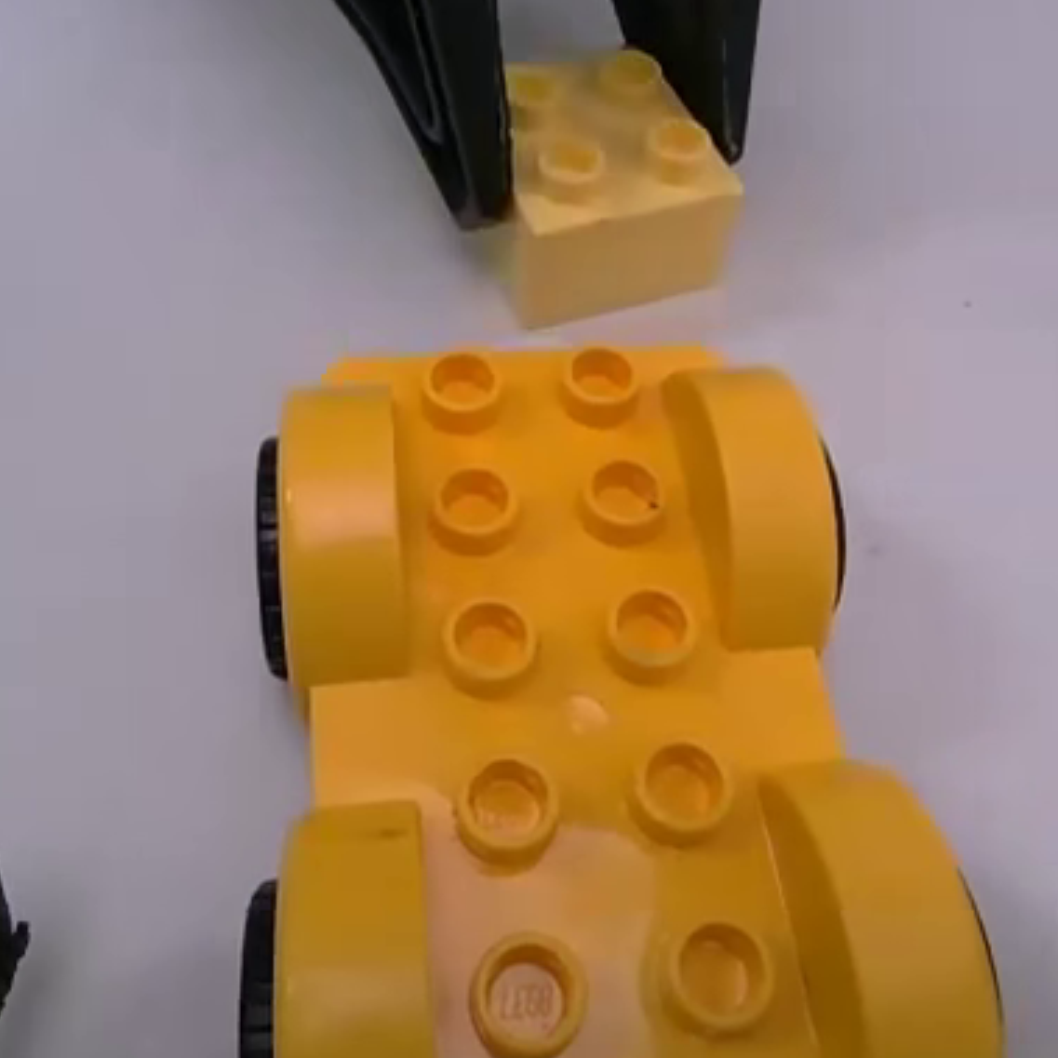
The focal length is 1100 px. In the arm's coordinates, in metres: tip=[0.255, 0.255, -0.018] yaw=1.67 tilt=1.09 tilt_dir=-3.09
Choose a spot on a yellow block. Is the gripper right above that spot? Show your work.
Yellow block: at (623, 219)
Spot straight below the gripper: (538, 880)
Error right in the picture ≈ 0.013 m
Error up in the picture ≈ 0.088 m
Picture right, in the arm's axes = (cos(yaw), sin(yaw)) = (cos(1.67), sin(1.67)) = (-0.099, 0.995)
Picture up, in the arm's axes = (-sin(yaw), cos(yaw)) = (-0.995, -0.099)
Move = error right × picture right + error up × picture up = 0.013 × (-0.099, 0.995) + 0.088 × (-0.995, -0.099) = (-0.089, 0.004) m
Goal = tip + move = (0.255, 0.255) + (-0.089, 0.004) = (0.166, 0.259) m
Length of the move = √((-0.089)² + 0.004²) = 0.089 m
Lined up (within 0.02 m)? 0.089 ≥ 0.02, so no
